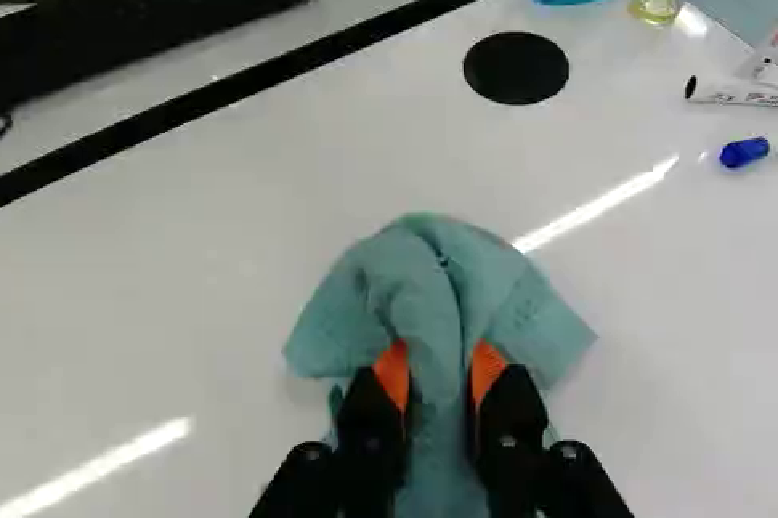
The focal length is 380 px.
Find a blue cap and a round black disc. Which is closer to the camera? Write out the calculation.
Blue cap: at (740, 153), depth: about 26.8 cm
Round black disc: at (515, 69), depth: about 32.8 cm
Depths: 26.8 < 32.8
Answer: blue cap
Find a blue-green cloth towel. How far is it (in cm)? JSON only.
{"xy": [433, 283], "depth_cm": 15.5}
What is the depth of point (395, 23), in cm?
36.3
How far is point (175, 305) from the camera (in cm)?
25.2
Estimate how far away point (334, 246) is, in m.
0.266
